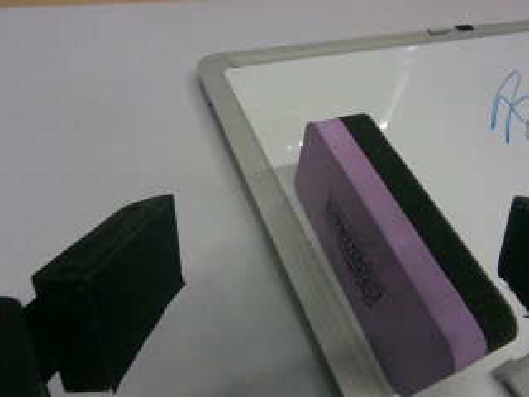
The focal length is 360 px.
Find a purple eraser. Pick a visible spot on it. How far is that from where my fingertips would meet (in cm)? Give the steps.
Where the fingertips would meet: at (336, 222), depth: about 11.4 cm
Purple eraser: at (424, 333), depth: about 11.3 cm
Ahead = object depth - fingertip depth = 11.3 - 11.4 = -0.1 cm
Right of the fingertips: about 2.8 cm
Down from the fingertips: about 3.5 cm
Straight-line distance = sqrt(ahead^2 + right^2 + down^2) = sqrt((-0.1)^2 + 2.8^2 + 3.5^2) = 4.5 cm
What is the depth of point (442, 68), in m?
0.29
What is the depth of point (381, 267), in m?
0.13
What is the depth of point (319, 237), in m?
0.17
